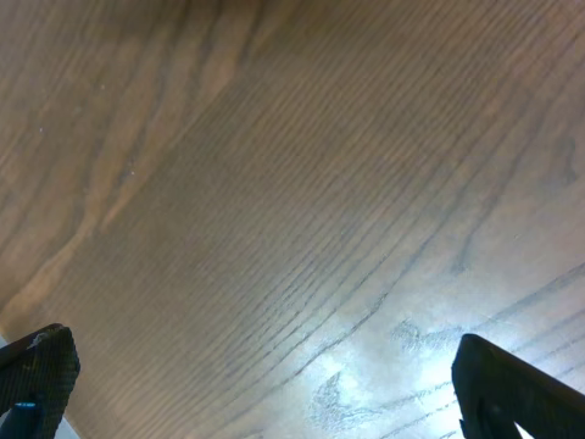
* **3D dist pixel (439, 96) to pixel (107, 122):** 0.208 metres
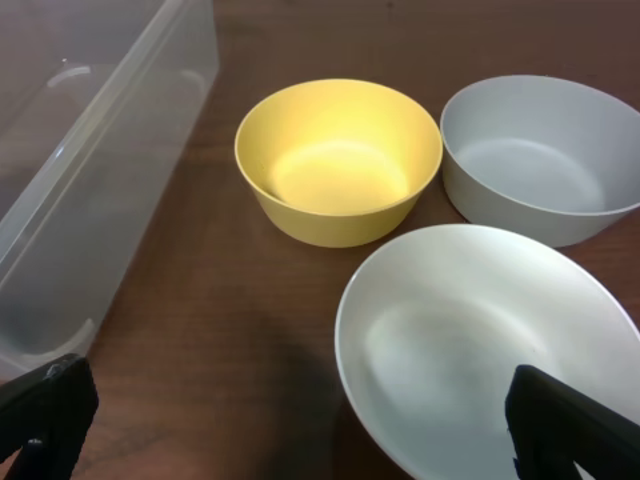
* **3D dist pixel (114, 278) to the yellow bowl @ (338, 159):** 0.165 metres
